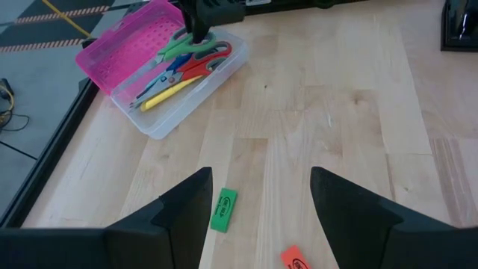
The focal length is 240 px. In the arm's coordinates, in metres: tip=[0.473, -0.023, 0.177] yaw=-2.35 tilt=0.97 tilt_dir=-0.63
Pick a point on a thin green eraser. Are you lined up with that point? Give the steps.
Thin green eraser: pixel (222, 209)
Spot straight below the gripper: (287, 248)
Offset right in the picture ≈ -0.070 m
Offset up in the picture ≈ 0.046 m
Picture right, in the arm's axes = (cos(yaw), sin(yaw)) = (cos(-2.35), sin(-2.35)) = (-0.703, -0.711)
Picture up, in the arm's axes = (-sin(yaw), cos(yaw)) = (0.711, -0.703)
Move = offset right × picture right + offset up × picture up = -0.070 × (-0.703, -0.711) + 0.046 × (0.711, -0.703) = (0.082, 0.017) m
New position = tip + move = (0.473, -0.023) + (0.082, 0.017) = (0.555, -0.006) m
Distance to move = √(0.082² + 0.017²) = 0.084 m
Lined up (within 0.02 m)? 0.084 ≥ 0.02, so no
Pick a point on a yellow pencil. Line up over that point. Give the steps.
Yellow pencil: pixel (171, 91)
Spot straight below the gripper: (287, 248)
Offset right in the picture ≈ -0.164 m
Offset up in the picture ≈ 0.243 m
Picture right, in the arm's axes = (cos(yaw), sin(yaw)) = (cos(-2.35), sin(-2.35)) = (-0.703, -0.711)
Picture up, in the arm's axes = (-sin(yaw), cos(yaw)) = (0.711, -0.703)
Move = offset right × picture right + offset up × picture up = -0.164 × (-0.703, -0.711) + 0.243 × (0.711, -0.703) = (0.288, -0.054) m
New position = tip + move = (0.473, -0.023) + (0.288, -0.054) = (0.761, -0.077) m
Distance to move = √(0.288² + (-0.054)²) = 0.293 m
Lined up to begin with (within 0.02 m)? 0.293 ≥ 0.02, so no
